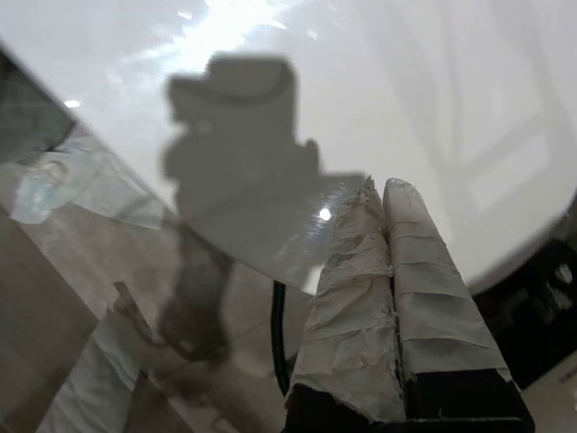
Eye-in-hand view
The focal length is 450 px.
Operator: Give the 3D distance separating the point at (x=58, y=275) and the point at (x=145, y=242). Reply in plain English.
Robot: Roughly 148 millimeters.
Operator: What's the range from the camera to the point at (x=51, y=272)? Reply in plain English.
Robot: About 771 millimeters from the camera.
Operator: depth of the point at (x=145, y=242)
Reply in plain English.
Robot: Looks like 782 millimeters.
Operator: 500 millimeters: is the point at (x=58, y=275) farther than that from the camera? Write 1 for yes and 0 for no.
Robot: 1
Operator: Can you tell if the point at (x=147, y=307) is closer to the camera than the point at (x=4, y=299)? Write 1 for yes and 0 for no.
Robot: 0
